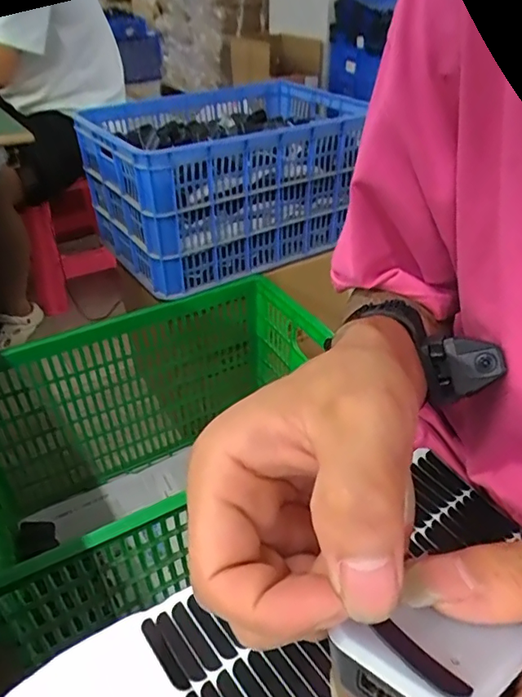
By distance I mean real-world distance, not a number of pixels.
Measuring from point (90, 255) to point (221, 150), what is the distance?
0.897 m

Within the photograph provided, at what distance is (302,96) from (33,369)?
3.043 ft

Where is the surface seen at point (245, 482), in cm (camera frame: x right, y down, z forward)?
(-0.5, 4.2, 16.1)

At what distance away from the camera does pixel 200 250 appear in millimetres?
1009

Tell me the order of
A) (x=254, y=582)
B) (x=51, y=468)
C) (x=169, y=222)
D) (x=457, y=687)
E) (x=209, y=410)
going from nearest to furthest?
(x=457, y=687), (x=254, y=582), (x=169, y=222), (x=51, y=468), (x=209, y=410)

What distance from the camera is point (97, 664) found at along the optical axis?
228mm

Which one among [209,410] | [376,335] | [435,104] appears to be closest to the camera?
[376,335]

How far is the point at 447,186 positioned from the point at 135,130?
3.172 ft

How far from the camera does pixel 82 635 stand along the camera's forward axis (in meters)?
0.725

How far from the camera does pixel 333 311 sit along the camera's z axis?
1.739 m

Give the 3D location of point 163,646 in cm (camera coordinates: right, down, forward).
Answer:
(-4.6, 14.1, 24.1)

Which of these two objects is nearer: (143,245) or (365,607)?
(365,607)

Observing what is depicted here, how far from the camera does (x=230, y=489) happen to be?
0.158 metres

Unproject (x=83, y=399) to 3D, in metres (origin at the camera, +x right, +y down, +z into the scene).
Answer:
(-0.359, 0.103, 1.030)

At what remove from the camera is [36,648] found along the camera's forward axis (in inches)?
26.86

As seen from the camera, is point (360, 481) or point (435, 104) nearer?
point (360, 481)

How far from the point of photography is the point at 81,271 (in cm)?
164.8

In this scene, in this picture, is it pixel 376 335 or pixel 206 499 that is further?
pixel 376 335

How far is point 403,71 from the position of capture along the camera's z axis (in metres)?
0.280

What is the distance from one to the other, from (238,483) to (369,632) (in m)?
0.055

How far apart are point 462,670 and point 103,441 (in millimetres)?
1074

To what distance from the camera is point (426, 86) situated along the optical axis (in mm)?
279

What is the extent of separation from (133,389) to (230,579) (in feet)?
3.188
